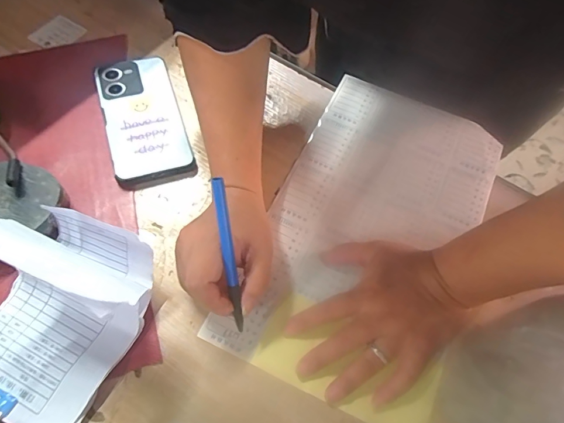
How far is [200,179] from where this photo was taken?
40.8cm

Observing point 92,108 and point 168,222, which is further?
point 92,108

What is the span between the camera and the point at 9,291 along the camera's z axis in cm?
33.8

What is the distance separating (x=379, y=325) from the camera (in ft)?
1.038

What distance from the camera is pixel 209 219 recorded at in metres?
0.302

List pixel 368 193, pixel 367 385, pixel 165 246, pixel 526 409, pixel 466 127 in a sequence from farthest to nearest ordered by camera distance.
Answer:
pixel 466 127 → pixel 368 193 → pixel 165 246 → pixel 367 385 → pixel 526 409

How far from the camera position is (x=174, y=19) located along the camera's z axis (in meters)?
0.356

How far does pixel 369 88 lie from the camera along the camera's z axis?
0.477 m

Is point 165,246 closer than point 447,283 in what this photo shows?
No

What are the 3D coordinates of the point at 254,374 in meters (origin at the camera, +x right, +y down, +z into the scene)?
(-0.023, 0.134, 0.317)

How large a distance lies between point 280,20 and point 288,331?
0.906 feet

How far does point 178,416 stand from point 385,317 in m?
0.181

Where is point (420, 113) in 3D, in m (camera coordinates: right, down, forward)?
(0.163, -0.115, 0.469)

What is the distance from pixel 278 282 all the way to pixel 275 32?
0.229m

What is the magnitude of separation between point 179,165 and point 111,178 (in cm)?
7.0

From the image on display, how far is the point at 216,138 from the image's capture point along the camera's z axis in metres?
0.354

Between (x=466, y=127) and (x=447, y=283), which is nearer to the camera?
(x=447, y=283)

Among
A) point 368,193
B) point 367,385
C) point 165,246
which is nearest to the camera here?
point 367,385

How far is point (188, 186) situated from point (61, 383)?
0.206 meters

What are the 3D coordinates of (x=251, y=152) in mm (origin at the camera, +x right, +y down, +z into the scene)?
(-27, -52, 359)

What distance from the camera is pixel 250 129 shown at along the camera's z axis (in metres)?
0.361

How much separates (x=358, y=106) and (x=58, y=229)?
34.4cm

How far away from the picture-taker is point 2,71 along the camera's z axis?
469 mm
